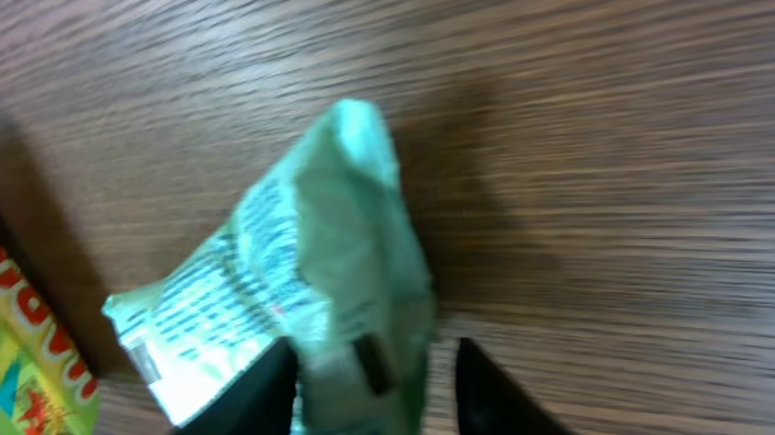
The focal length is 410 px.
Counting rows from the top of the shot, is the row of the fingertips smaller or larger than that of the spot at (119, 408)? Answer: smaller
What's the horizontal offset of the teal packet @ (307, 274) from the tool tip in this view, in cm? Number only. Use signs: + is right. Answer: -1.2
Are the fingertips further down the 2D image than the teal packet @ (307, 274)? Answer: yes
